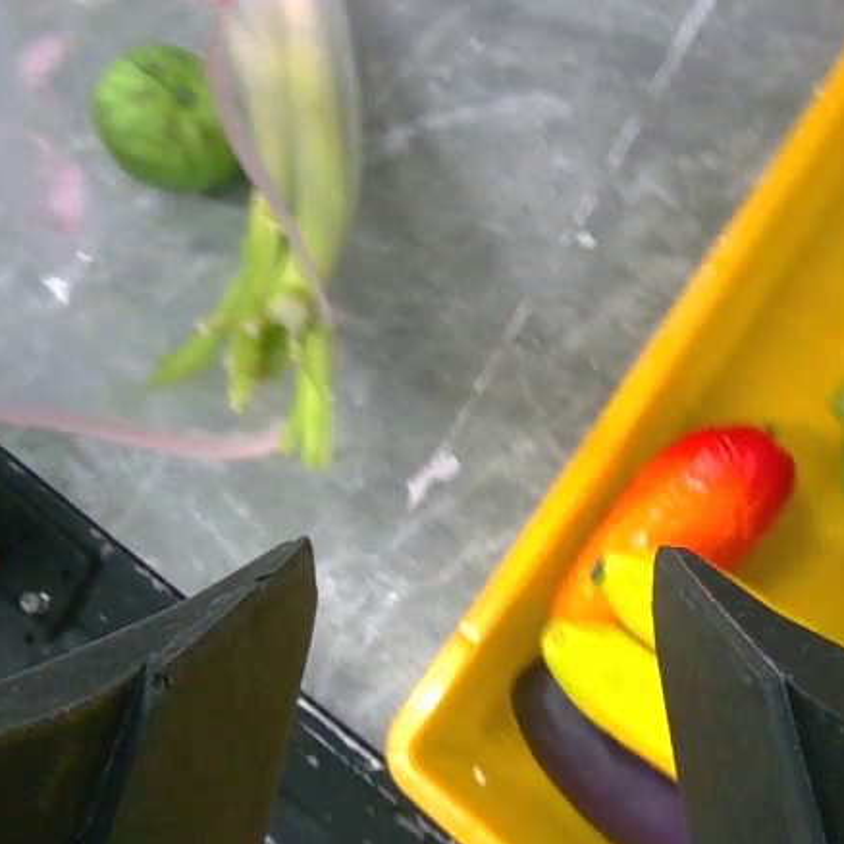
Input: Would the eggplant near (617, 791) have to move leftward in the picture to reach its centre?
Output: yes
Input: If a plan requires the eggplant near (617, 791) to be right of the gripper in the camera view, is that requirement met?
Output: yes
